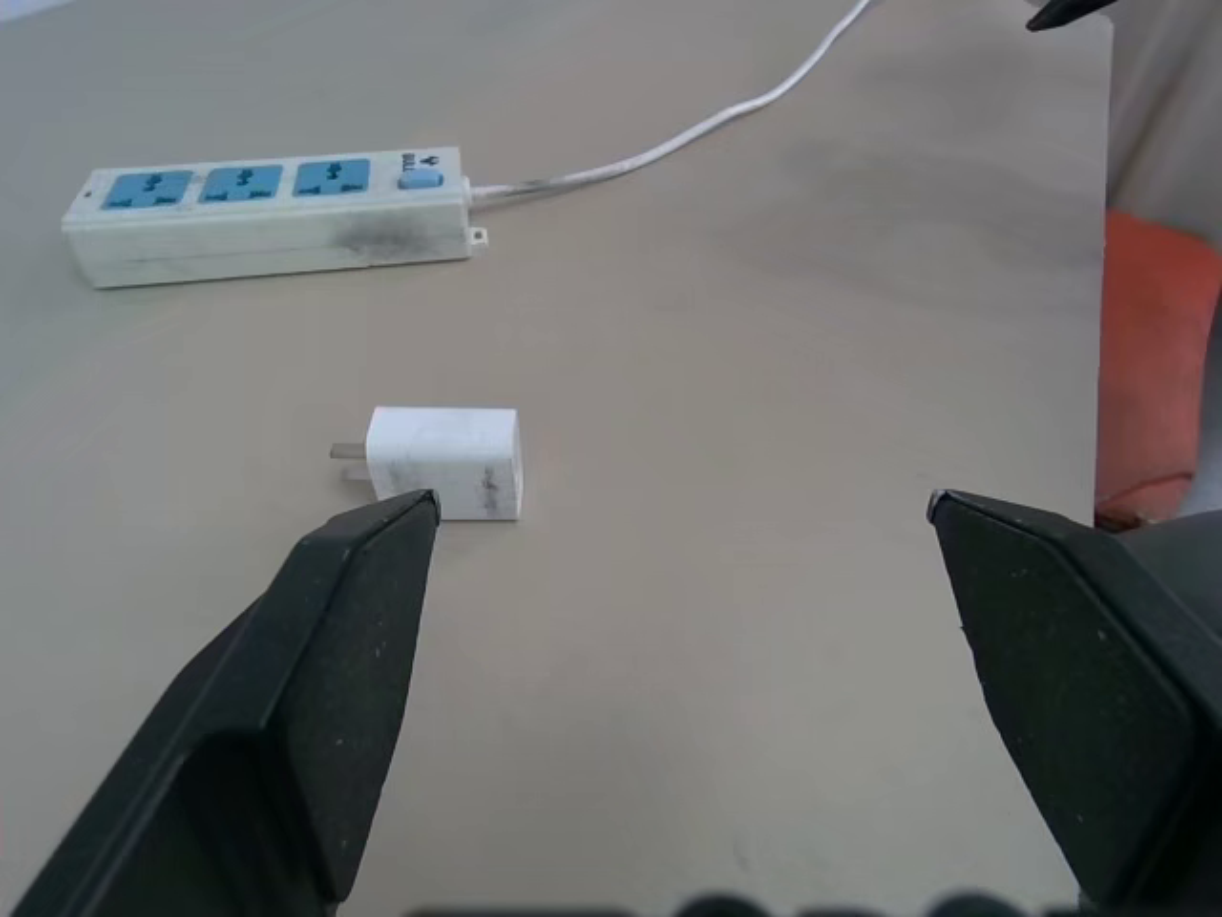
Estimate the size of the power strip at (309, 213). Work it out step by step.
Physical span: about 17.1 cm
Edge pixels: (64, 231), (468, 202)
Span in pixels = sqrt((468 - 64)^2 + (231 - 202)^2) = 405 px
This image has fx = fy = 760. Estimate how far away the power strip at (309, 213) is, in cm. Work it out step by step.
Depth = focal length * physical span / span in pixels = 760 * 17.1 / 405 = 32.1 cm
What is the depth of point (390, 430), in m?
0.23
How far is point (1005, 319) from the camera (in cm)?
33.6
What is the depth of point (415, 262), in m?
0.35
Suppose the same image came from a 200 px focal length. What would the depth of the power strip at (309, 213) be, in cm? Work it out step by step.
Depth = focal length * physical span / span in pixels = 200 * 17.1 / 405 = 8.4 cm
